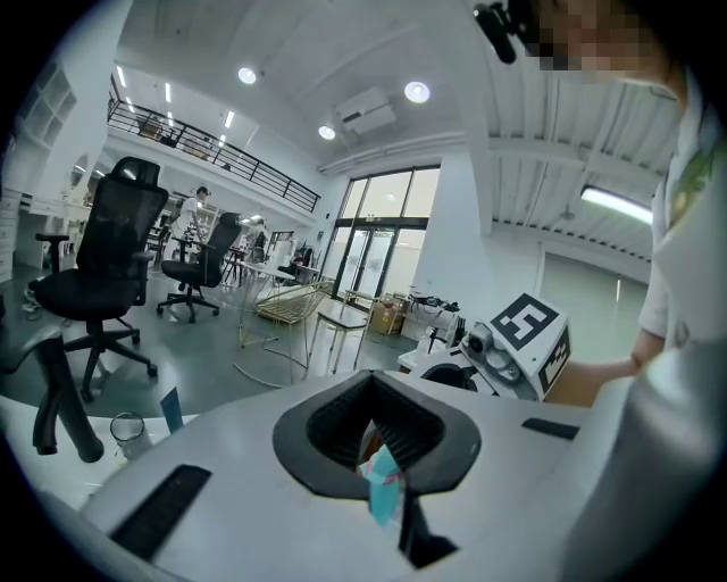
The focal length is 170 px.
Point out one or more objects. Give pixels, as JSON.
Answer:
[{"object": "bottle", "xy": [382, 483]}]

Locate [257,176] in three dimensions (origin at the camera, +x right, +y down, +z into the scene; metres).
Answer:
(-3.218, -3.328, 4.021)

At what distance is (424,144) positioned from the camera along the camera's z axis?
10.983 feet

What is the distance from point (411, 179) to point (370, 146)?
1806 mm

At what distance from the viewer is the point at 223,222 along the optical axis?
141.6cm

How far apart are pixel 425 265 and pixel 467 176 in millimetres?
2151

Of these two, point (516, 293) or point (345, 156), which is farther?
point (345, 156)

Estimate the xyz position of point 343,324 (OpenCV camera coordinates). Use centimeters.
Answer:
(-18.6, 28.8, 137.5)

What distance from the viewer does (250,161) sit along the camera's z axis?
372.8cm

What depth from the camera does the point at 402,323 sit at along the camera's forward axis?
3.19 m

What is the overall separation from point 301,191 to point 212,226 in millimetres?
3057

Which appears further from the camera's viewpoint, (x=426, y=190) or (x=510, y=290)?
(x=426, y=190)

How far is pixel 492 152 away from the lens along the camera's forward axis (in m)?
1.13

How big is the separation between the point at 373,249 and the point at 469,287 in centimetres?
251.5

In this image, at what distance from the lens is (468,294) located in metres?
2.78

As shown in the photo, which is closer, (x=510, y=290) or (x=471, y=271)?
(x=510, y=290)

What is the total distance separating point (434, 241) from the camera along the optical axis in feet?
10.72

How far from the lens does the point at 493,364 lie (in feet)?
0.45
